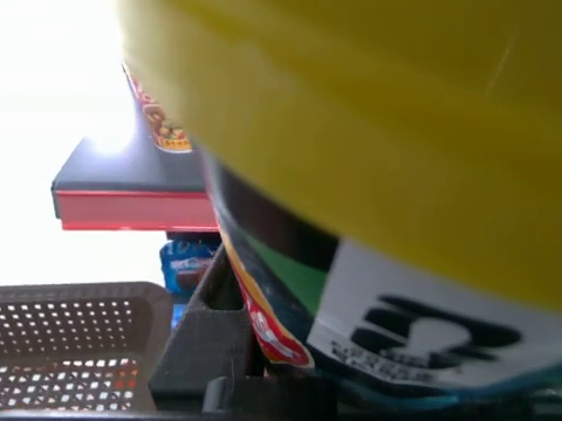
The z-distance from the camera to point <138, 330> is 35.9 centimeters.
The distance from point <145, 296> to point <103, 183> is 11.5 centimeters.
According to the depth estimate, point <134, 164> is 39.9 centimeters from the camera.
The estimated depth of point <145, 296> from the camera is 35.0 centimeters.
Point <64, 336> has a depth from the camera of 35.7 centimeters.
